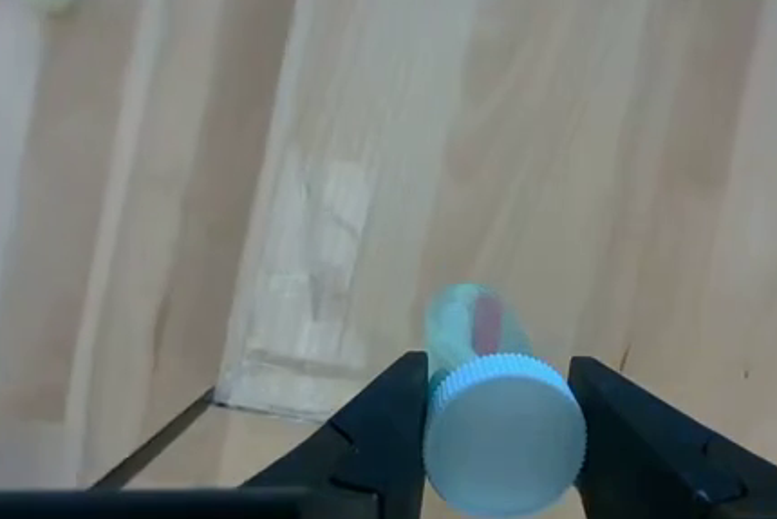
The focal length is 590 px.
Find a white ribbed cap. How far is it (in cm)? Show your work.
Position in the image: (505, 442)
Edge pixels: (504, 355), (504, 518)
Size in pixels = 518 - 355 = 163 px
True size ≈ 2.7 cm
Distance from the camera = focal length × true size / size in pixels = 590 × 2.7 / 163 = 9.8 cm
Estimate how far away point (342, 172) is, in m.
0.314
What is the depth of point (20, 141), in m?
0.334
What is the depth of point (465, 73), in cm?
31.9
